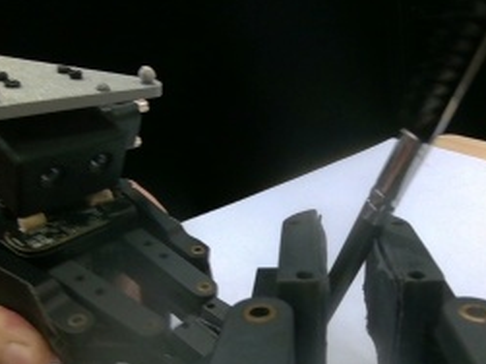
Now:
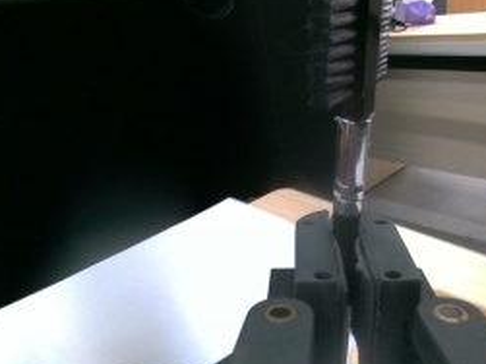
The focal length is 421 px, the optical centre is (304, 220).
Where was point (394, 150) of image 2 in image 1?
out of view
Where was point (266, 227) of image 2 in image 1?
[445, 160]
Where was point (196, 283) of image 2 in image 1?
hidden
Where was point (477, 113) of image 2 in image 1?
out of view
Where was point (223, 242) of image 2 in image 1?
hidden
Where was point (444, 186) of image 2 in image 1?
out of view
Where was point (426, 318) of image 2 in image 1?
on the gripper
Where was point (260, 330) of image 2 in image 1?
on the gripper
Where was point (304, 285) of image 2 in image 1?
on the gripper
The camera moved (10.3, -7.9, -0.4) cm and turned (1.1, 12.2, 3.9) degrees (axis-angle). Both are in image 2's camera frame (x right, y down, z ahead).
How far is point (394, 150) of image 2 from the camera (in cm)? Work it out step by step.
Match in image 1: out of view, so can't triangulate
Depth by eye ≈ 166.5 cm
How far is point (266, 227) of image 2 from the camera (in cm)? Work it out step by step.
Match in image 1: (445, 160)
Lens distortion: small
Without the rotation = (445, 160) rotated by (-1.1, -12.2, -3.9) degrees = (347, 165)
Parallax in x = 347 - 266 = 81 px
Pixels from centre = 347 - 304 = 43 px
Depth = (focal length · move right - pixels from centre · move ahead) / parallax = (421 · 10.3 - 43 · (-0.4)) / 81 = (4336.3 - (-17.2)) / 81 = 4353.5 / 81 = 53.7 cm
